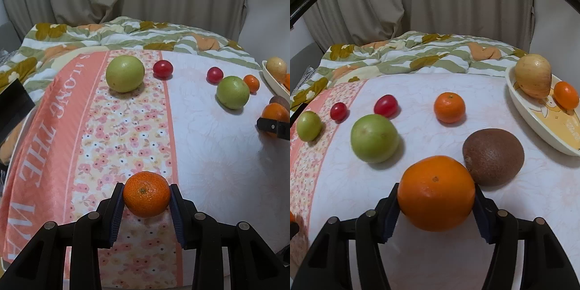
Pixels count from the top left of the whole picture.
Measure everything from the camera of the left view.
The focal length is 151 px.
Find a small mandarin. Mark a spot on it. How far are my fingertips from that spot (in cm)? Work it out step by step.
Where the fingertips would meet: pixel (147, 188), depth ~ 13.1 cm
Small mandarin: pixel (146, 193), depth ~ 9.6 cm
Forward = object depth - fingertip depth = 9.6 - 13.1 = -3.5 cm
Right of the fingertips ~ 0.0 cm
Down from the fingertips ~ -0.6 cm
Straight-line distance = sqrt(forward**2 + right**2 + down**2) = sqrt((-3.5)**2 + 0.0**2 + (-0.6)**2) = 3.6 cm
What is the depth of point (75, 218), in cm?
12.5
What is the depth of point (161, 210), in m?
0.101
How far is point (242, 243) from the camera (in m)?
0.050
